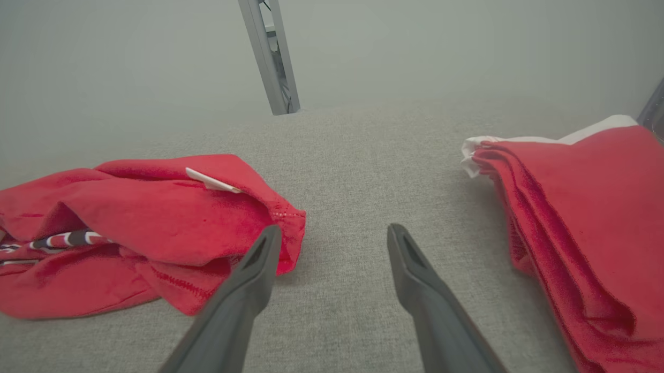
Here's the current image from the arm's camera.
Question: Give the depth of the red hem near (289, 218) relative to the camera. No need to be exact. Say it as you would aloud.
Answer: fourteen centimetres

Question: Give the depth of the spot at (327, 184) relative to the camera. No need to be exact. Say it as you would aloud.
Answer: twenty-three centimetres

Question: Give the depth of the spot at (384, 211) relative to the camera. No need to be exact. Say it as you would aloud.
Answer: twenty centimetres

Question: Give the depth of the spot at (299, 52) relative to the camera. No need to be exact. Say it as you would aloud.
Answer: sixty centimetres

